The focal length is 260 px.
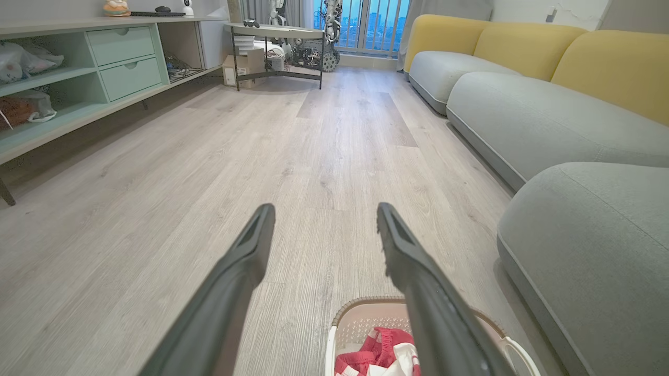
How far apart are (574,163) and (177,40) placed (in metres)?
2.272

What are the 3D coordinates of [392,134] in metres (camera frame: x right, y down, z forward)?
(0.368, -0.272, 1.544)

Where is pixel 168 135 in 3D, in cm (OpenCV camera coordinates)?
(-85.0, -22.9, 132.0)

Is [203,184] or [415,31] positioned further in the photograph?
[415,31]

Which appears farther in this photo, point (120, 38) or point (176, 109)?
point (176, 109)

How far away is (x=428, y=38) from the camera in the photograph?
2.617 m

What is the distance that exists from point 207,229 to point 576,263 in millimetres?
896

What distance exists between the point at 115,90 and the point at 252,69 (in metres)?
1.191

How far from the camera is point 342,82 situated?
2657mm

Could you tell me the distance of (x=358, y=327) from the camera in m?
0.475

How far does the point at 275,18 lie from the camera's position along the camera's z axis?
2.952 metres

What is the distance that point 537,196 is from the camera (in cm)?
56.5

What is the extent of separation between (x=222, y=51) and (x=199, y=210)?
172.0 centimetres

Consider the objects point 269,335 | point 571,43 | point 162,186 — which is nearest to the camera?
point 269,335

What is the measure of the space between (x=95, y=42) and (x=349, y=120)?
4.252 feet

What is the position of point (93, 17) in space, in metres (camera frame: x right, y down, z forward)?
(-1.296, -0.885, 1.314)

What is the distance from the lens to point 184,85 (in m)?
2.154

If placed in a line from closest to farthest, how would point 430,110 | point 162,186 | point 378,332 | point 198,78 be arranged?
1. point 378,332
2. point 162,186
3. point 430,110
4. point 198,78

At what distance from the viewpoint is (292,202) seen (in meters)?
0.917

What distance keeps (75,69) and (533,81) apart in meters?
2.126

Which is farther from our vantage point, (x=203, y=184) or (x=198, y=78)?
(x=198, y=78)

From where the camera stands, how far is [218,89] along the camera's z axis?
2115 mm

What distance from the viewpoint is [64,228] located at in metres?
0.744
